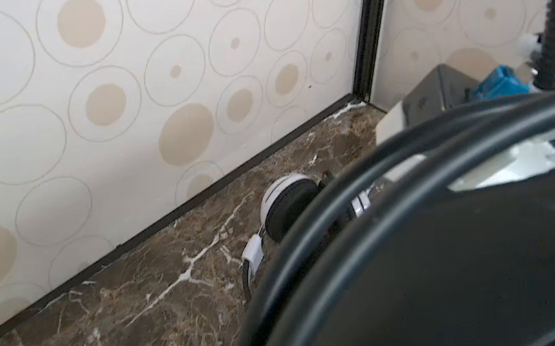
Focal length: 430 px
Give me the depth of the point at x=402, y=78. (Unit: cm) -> approx. 89.8 centimeters
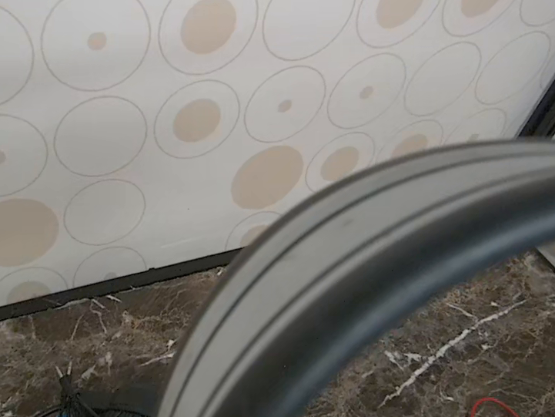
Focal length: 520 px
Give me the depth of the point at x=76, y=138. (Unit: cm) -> approx. 51.7 centimeters
